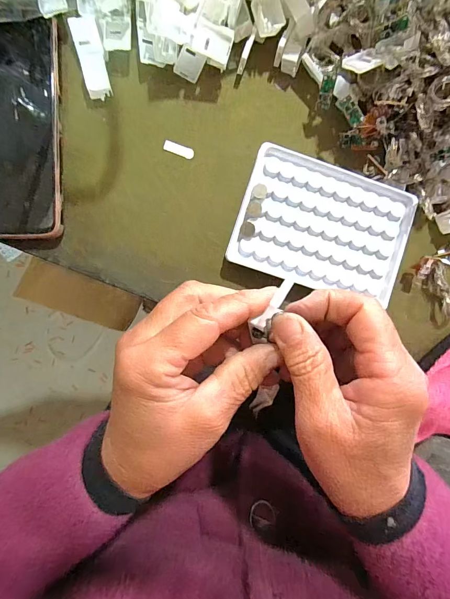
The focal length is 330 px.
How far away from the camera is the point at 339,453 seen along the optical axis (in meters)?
0.167

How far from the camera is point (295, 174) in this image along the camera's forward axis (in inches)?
9.98

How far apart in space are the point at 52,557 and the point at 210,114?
1.037 feet

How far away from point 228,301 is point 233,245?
0.075 meters

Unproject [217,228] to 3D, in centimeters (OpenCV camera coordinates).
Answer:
(-0.6, -5.6, 26.1)

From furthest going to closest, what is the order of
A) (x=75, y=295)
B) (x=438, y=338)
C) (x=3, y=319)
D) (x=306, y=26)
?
(x=3, y=319)
(x=75, y=295)
(x=438, y=338)
(x=306, y=26)

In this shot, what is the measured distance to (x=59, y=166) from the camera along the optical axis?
0.243 metres

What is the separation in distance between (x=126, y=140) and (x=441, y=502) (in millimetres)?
321

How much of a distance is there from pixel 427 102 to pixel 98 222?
254 mm

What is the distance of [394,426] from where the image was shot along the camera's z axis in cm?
16.1

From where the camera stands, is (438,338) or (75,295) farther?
(75,295)

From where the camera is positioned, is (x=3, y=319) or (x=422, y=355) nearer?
(x=422, y=355)

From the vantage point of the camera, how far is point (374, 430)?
16.2cm

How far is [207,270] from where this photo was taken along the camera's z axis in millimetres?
263

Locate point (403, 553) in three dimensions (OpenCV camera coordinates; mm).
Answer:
(94, 134, 174)

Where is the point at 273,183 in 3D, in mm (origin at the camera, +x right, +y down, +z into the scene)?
(37, -88, 252)

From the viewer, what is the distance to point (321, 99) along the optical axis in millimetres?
251

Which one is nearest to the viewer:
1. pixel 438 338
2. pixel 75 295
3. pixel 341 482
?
pixel 341 482

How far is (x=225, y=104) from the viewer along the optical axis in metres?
0.264

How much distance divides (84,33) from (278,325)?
25.6cm

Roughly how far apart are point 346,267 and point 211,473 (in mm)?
248

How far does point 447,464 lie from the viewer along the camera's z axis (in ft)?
3.071
